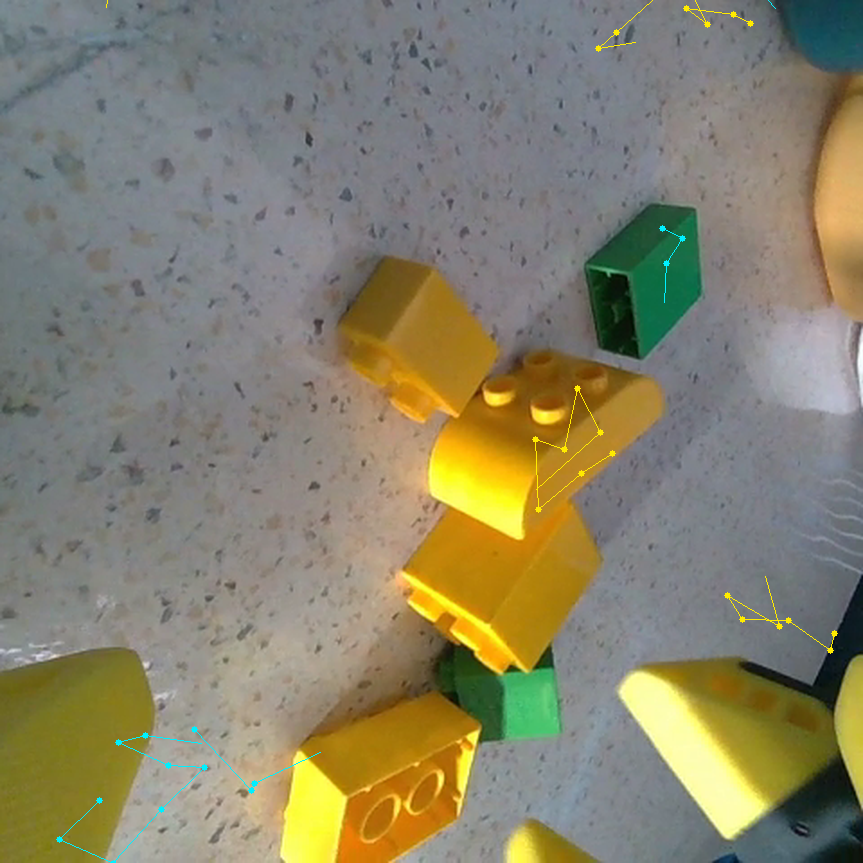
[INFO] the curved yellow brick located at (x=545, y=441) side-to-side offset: 12 millimetres to the right
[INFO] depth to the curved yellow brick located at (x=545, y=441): 164 millimetres
